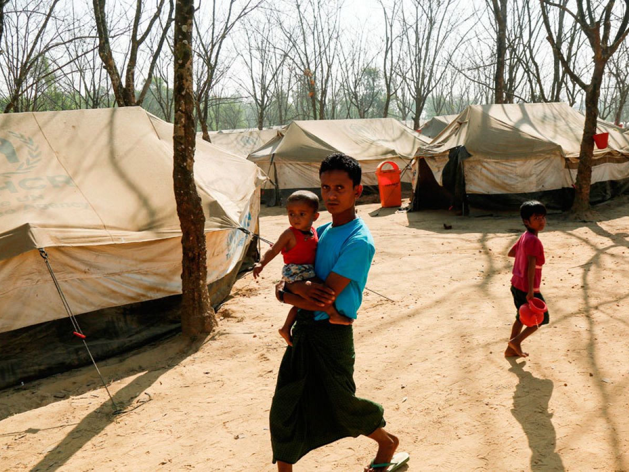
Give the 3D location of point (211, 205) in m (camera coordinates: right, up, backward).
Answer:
(-1.13, 0.33, -5.61)

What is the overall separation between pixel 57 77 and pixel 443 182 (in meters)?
12.7

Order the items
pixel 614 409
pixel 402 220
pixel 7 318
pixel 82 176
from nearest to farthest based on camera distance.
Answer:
1. pixel 614 409
2. pixel 7 318
3. pixel 82 176
4. pixel 402 220

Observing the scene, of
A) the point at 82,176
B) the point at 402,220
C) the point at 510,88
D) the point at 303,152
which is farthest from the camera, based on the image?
the point at 510,88

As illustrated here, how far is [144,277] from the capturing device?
5030 millimetres

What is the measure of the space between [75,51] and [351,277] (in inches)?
718

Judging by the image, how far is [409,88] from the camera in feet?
93.2

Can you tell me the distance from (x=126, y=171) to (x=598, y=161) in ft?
33.4

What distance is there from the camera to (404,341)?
182 inches

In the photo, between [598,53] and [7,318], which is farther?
[598,53]

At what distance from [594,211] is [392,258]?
524 cm

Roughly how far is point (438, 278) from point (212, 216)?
3.00m

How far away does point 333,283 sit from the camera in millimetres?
2044

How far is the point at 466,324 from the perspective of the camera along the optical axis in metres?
4.87

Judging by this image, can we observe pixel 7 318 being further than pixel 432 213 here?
No

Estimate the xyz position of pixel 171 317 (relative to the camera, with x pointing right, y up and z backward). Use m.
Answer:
(-1.48, -0.84, -5.30)

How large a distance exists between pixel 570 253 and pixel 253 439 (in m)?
5.96

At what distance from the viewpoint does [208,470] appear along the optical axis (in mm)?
2970

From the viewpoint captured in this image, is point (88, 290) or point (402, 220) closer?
point (88, 290)

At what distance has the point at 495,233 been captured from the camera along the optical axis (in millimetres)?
9217

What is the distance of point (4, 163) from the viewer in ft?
16.8

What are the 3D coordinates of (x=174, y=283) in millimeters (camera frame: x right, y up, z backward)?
(-1444, -490, -5264)

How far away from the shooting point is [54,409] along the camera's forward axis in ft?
13.0
